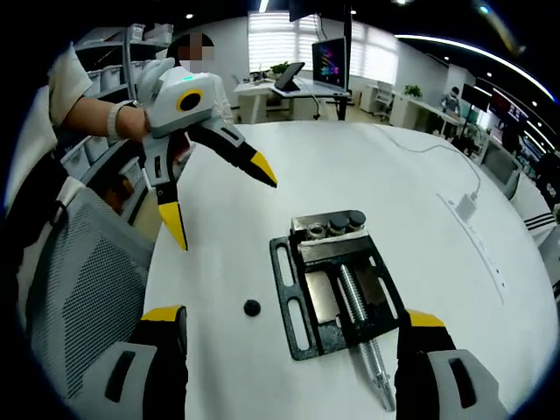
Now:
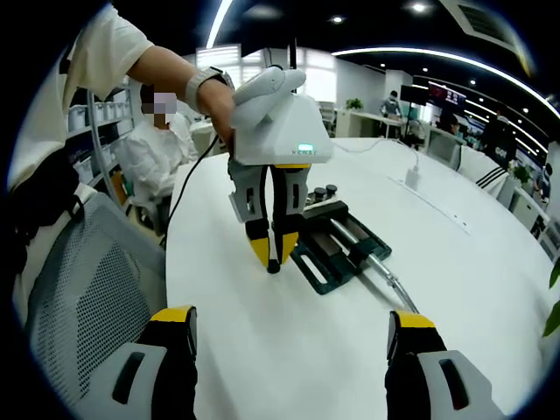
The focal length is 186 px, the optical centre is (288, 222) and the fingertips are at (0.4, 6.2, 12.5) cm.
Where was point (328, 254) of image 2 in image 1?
[318, 319]
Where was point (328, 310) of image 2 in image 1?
[298, 381]
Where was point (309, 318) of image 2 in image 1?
[272, 385]
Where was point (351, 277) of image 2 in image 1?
[339, 350]
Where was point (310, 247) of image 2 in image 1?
[304, 293]
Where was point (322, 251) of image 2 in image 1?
[313, 312]
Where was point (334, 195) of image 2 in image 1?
[359, 229]
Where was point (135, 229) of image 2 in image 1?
[122, 226]
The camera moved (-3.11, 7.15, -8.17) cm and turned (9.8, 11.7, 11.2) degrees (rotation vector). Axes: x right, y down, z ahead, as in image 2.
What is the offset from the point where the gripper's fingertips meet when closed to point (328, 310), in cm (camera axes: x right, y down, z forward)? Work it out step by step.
Match in image 1: (298, 381)
Lens distortion: too large to triangulate
Depth by eye ≈ 18.8 cm
Right of the camera ≈ 4.5 cm
Down from the camera ≈ 9.7 cm
Offset = (right, down, depth) − fingertips = (4.5, 9.7, 18.8) − (0.4, 6.2, 12.5) = (4.1, 3.5, 6.3) cm
Is that point where the fingertips would close? no
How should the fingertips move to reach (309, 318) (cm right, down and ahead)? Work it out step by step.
Match in image 1: (272, 385)
Lens distortion: too large to triangulate
Depth by eye ≈ 18.0 cm
Right of the camera ≈ 2.2 cm
Down from the camera ≈ 10.3 cm
Offset = (right, down, depth) − fingertips = (2.2, 10.3, 18.0) − (0.4, 6.2, 12.5) = (1.8, 4.1, 5.5) cm
Is that point where the fingertips would close? no
